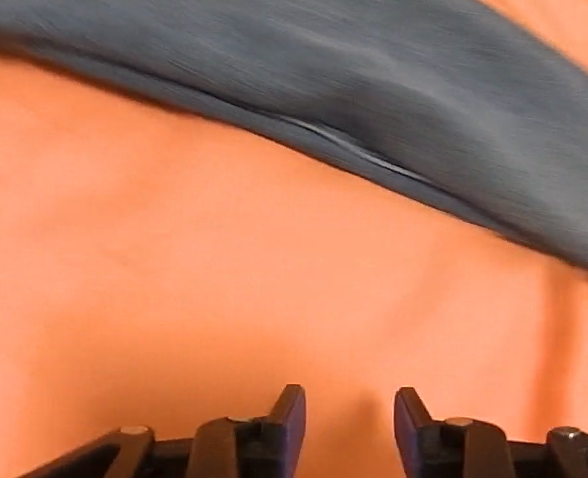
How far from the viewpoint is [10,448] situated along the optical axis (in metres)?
0.145

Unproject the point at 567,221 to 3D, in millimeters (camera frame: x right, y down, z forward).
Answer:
(151, -12, 244)

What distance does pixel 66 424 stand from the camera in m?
0.154

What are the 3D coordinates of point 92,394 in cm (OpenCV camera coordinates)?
(-7.4, 5.4, 16.2)

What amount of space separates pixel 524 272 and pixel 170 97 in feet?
0.650

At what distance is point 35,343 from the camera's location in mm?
166

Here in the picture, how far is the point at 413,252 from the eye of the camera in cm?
22.2

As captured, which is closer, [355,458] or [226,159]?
[355,458]

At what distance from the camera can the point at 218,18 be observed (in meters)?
0.248

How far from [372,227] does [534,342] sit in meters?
0.099

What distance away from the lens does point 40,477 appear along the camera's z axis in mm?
67

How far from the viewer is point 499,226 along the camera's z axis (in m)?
0.241

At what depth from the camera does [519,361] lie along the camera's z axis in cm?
21.0

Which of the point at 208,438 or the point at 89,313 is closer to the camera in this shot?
the point at 208,438

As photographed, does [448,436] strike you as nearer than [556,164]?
Yes

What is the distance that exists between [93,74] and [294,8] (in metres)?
0.119

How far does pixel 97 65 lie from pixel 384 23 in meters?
0.169

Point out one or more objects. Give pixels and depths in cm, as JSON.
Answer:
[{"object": "pants", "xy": [293, 41], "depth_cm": 25.2}]
